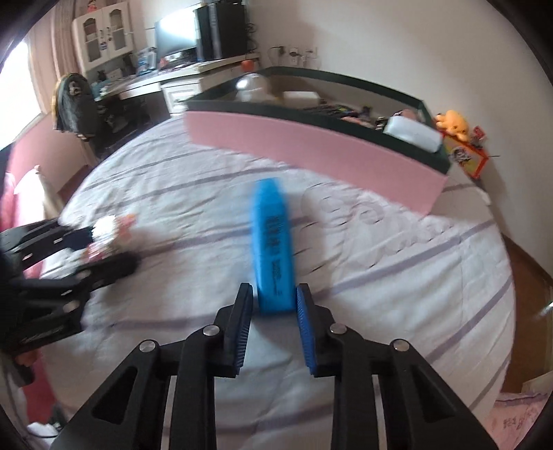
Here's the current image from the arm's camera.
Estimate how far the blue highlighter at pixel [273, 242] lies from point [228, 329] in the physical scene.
0.062 m.
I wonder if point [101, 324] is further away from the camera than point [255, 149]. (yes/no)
No.
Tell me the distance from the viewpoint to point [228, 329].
0.081 m.
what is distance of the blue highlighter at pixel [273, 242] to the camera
0.129 m.
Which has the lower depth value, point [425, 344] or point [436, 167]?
Point [425, 344].
